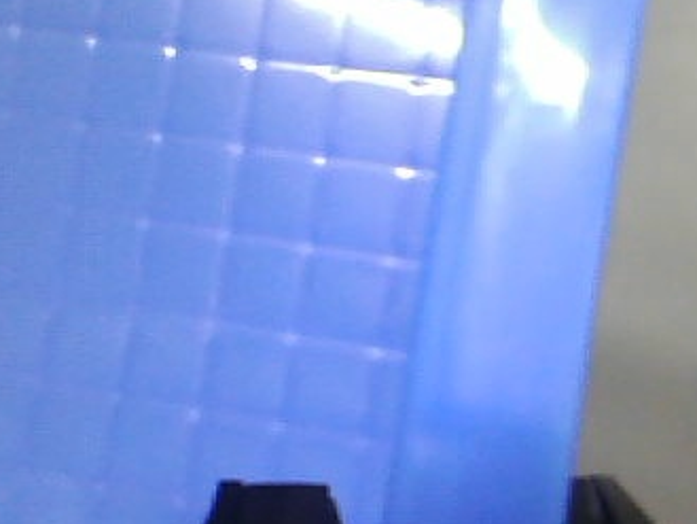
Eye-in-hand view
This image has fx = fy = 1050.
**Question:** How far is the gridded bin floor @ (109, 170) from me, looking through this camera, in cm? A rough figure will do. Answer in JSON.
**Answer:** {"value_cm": 27}

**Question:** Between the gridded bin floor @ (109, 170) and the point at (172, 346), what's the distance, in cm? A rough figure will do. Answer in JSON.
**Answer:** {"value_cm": 5}

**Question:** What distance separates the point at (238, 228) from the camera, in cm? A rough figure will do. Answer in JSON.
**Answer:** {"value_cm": 26}

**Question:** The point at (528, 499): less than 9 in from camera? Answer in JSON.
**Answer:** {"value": true}

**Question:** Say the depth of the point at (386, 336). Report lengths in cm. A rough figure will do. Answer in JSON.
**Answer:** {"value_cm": 26}

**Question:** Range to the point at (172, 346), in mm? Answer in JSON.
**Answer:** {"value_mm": 262}

